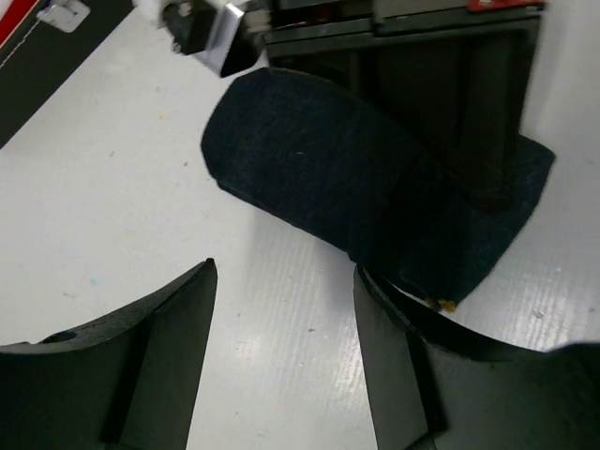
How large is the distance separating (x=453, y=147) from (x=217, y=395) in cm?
21.2

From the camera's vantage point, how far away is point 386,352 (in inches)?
3.71

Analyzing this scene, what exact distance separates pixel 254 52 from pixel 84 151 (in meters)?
0.19

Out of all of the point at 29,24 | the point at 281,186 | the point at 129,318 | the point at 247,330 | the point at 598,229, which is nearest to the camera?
the point at 129,318

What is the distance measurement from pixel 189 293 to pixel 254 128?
0.14 m

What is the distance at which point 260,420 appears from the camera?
23.3cm

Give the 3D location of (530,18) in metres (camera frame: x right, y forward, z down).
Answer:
(0.068, 0.107, -0.062)

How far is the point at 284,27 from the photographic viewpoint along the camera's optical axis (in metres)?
0.14

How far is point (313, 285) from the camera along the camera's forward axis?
8.65 inches

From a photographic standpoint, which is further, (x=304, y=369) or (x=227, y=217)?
(x=227, y=217)

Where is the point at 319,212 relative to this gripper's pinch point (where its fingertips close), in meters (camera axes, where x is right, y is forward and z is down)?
(0.017, 0.057, -0.026)

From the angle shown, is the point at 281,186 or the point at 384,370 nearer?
the point at 384,370

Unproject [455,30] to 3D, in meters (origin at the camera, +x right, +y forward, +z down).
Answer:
(0.050, 0.116, -0.063)

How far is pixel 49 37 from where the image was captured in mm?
271

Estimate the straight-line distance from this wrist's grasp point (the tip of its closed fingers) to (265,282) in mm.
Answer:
86

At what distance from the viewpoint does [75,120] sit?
30.7 centimetres

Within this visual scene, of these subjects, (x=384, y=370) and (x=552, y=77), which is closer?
(x=384, y=370)

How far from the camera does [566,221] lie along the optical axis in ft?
0.55

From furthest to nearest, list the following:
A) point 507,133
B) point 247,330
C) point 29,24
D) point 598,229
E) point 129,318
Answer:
point 29,24 > point 247,330 > point 598,229 > point 507,133 > point 129,318

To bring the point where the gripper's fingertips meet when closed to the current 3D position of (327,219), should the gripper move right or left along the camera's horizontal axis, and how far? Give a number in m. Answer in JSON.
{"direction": "right", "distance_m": 0.022}

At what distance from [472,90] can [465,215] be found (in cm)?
6.2

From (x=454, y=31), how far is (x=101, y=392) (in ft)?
0.44

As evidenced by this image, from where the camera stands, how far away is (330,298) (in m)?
0.21

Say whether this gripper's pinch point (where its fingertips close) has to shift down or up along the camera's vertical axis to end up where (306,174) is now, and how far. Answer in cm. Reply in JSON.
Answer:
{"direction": "up", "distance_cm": 4.8}

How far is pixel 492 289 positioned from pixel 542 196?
50 millimetres

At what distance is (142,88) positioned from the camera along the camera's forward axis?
0.28 metres

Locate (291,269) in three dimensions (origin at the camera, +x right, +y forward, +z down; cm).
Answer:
(-0.5, 22.5, 2.6)
